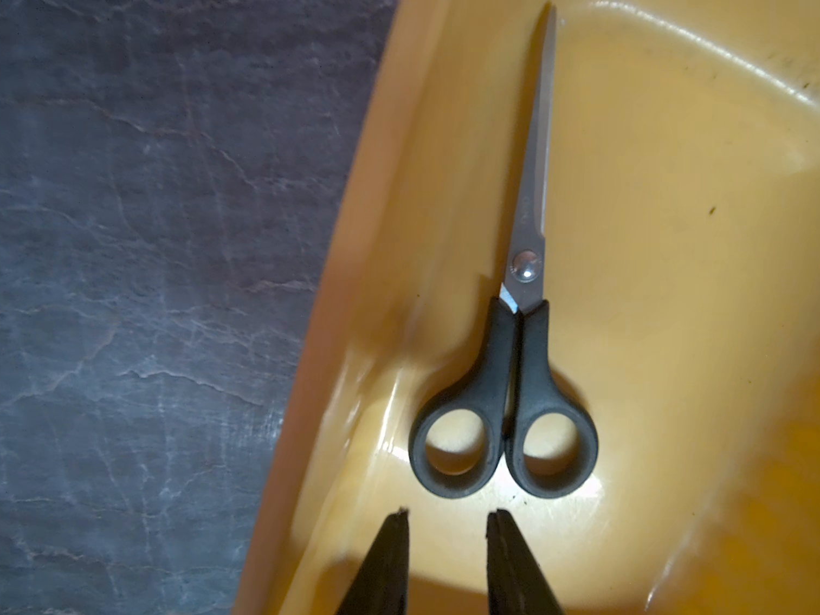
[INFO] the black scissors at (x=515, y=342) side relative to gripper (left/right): Right.
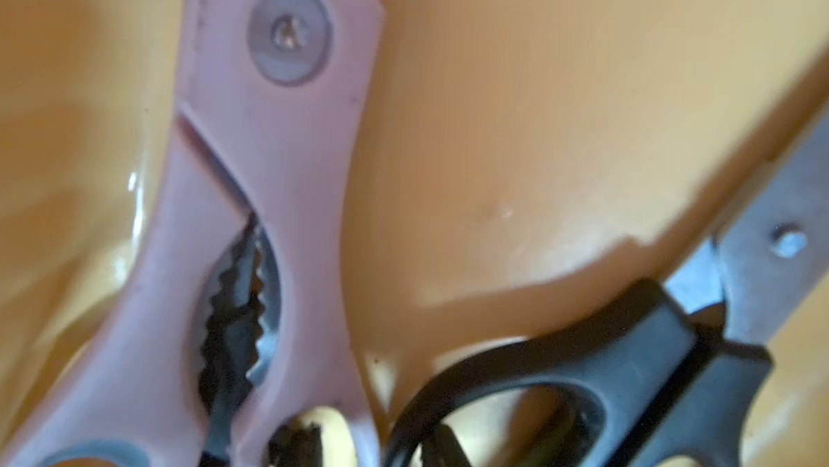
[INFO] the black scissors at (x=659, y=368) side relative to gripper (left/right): Right.
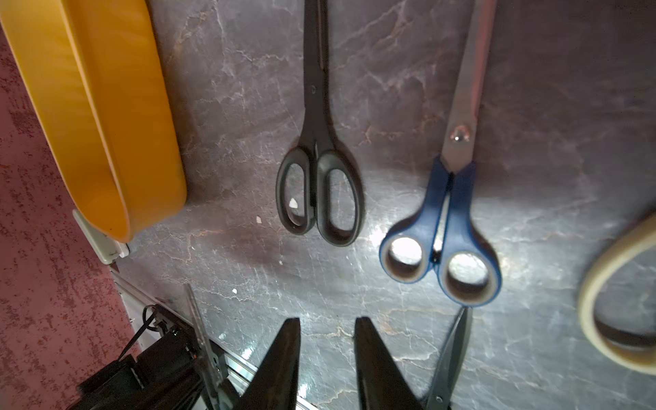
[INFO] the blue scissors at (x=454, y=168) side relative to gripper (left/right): Right.
